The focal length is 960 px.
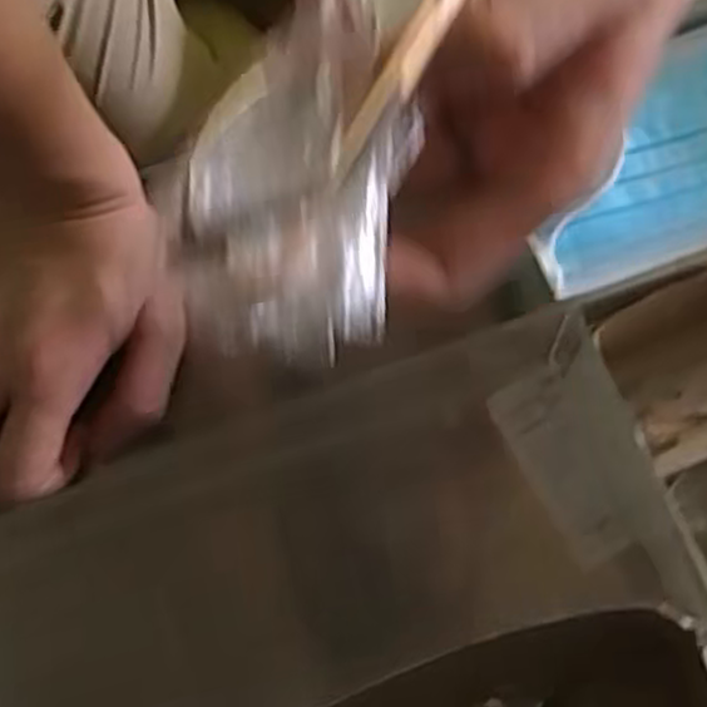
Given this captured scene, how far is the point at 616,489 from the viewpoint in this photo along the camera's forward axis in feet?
1.24

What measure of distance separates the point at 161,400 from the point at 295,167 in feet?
0.73

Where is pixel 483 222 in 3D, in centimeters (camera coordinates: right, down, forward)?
(3.3, -3.4, 24.4)

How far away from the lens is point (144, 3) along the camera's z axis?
2.111ft

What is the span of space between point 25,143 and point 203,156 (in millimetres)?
179

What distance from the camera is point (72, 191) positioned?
0.38 metres

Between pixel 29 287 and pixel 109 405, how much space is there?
0.06m

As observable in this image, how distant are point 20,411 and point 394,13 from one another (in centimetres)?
24.8

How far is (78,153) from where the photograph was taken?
0.38m

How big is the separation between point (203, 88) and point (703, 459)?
51.1cm

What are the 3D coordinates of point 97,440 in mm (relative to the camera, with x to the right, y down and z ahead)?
(-106, 35, 410)

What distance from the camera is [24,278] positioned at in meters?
0.40

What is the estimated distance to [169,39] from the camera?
0.68 m

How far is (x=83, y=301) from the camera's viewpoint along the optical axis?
39.4cm

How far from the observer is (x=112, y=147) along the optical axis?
0.40m

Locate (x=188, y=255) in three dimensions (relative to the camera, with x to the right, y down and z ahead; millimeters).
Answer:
(-33, -20, 194)

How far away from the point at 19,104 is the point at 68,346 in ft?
0.33

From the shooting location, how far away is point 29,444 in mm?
384
